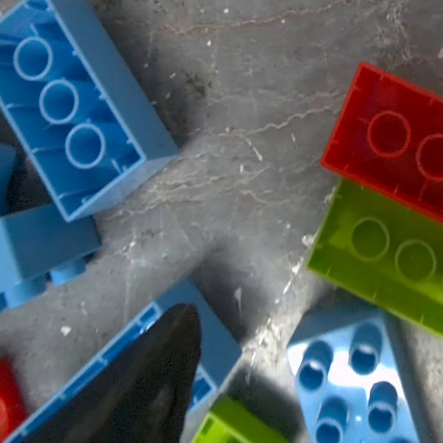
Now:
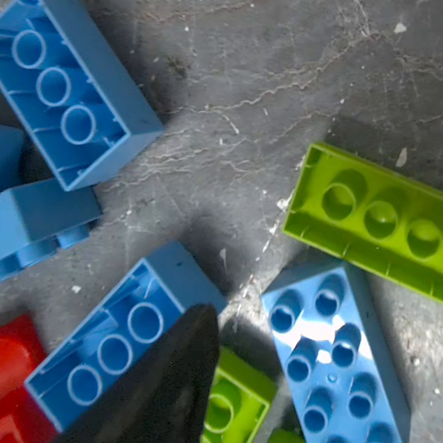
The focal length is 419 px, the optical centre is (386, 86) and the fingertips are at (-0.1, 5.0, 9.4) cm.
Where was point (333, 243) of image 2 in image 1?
[361, 285]
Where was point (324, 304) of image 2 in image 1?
[359, 360]
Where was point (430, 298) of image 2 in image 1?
out of view
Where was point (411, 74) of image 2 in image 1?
out of view
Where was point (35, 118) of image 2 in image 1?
[35, 135]
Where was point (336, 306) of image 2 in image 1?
[373, 363]
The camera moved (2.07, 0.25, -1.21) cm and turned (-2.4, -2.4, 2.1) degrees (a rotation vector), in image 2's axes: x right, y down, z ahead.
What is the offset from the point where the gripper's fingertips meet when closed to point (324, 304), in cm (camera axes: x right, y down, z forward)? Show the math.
Match in image 1: (359, 360)
Lens distortion: small
Corrected for the turn = (359, 360) rotated by (2.4, 2.4, -2.1) degrees = (387, 336)
Disparity in x = 387 - 324 = 63 px
Pixels from centre = 387 - 386 = 1 px
Depth = (focal length * move right - pixels from centre * move ahead) / disparity = (419 * 2.07 - 1 * (-1.21)) / 63 = (867.33 - (-1.21)) / 63 = 868.54 / 63 = 13.8 cm
Right of the camera ≈ -2.0 cm
Down from the camera ≈ 6.7 cm
From the fingertips = (right, down, depth) - fingertips = (-2.0, 6.7, 13.8) - (-0.1, 5.0, 9.4) = (-1.9, 1.7, 4.4) cm
Is that point where the fingertips would close? no
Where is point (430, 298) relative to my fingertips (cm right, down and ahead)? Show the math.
Match in image 1: out of view, so can't triangulate
Depth by eye ≈ 14.3 cm
Right of the camera ≈ 1.5 cm
Down from the camera ≈ 6.8 cm
From the fingertips = (right, down, depth) - fingertips = (1.5, 6.8, 14.3) - (-0.1, 5.0, 9.4) = (1.6, 1.8, 4.9) cm
Is that point where the fingertips would close? no
